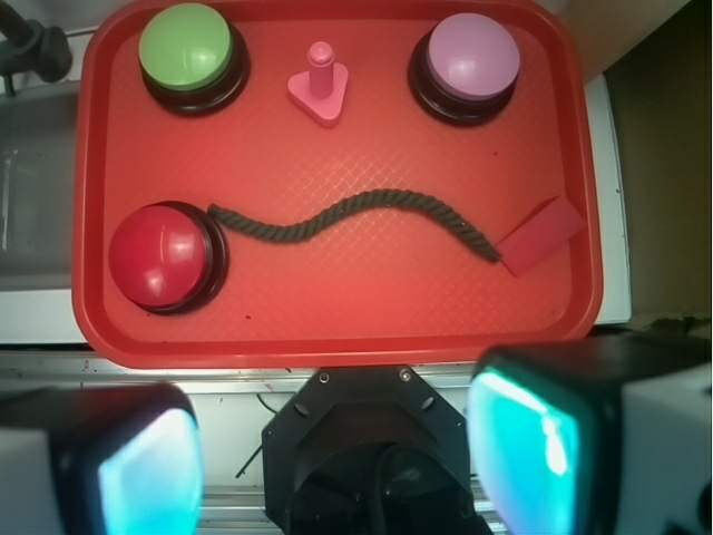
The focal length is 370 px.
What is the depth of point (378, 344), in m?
0.280
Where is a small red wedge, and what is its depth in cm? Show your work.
Position in the image: (543, 235)
Edge pixels: (506, 265), (573, 206)
Apparent size = √((573 - 506)² + (265 - 206)²) = 89 px
Real size ≈ 6.7 cm
Distance = focal length × real size / apparent size = 370 × 6.7 / 89 = 27.9 cm
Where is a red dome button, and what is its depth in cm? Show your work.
Position in the image: (162, 254)
Edge pixels: (109, 258), (226, 258)
Apparent size = 226 - 109 = 117 px
Real size ≈ 8.2 cm
Distance = focal length × real size / apparent size = 370 × 8.2 / 117 = 25.9 cm
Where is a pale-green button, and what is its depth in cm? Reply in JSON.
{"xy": [186, 47], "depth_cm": 26.3}
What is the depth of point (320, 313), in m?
0.288
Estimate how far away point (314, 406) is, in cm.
25.9
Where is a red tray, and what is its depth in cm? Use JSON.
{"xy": [334, 323], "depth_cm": 28.8}
